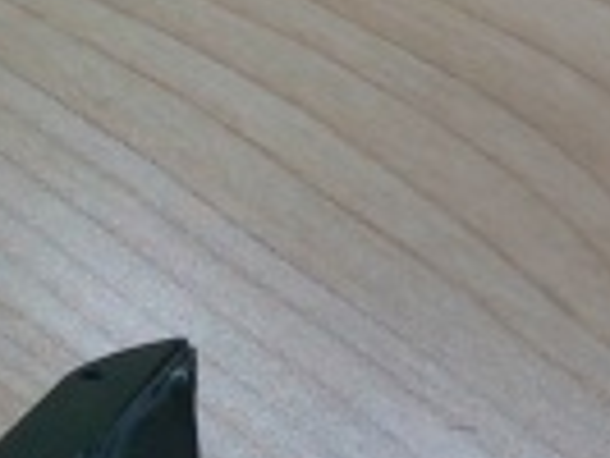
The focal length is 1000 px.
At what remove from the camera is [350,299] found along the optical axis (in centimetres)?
12.2

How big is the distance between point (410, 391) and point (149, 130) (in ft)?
0.17

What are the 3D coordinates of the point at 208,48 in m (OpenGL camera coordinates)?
(-0.013, 0.025, -0.148)

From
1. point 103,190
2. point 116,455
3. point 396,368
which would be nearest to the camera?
point 116,455

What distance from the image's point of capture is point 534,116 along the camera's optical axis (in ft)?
0.44

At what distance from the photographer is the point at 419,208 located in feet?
0.42

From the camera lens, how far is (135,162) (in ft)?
0.45

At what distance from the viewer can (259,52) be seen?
146 millimetres

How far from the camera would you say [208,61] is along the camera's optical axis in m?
0.15

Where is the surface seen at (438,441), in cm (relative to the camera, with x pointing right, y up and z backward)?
(1.5, -2.4, -11.0)

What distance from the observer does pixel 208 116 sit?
0.462 ft

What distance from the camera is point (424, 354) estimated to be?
116 millimetres

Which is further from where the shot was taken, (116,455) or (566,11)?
(566,11)

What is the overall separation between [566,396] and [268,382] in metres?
0.04

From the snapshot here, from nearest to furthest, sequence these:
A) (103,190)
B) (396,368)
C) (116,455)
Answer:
(116,455), (396,368), (103,190)

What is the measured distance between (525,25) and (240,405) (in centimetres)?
6.9

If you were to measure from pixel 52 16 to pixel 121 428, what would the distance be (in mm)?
93

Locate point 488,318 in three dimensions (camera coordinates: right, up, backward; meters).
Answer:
(0.022, -0.011, -0.118)

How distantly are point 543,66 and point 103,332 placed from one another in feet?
0.23

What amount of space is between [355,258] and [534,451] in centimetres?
3.3

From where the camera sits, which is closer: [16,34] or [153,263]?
[153,263]

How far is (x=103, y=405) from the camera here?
0.08 metres

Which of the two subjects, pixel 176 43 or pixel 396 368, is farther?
pixel 176 43
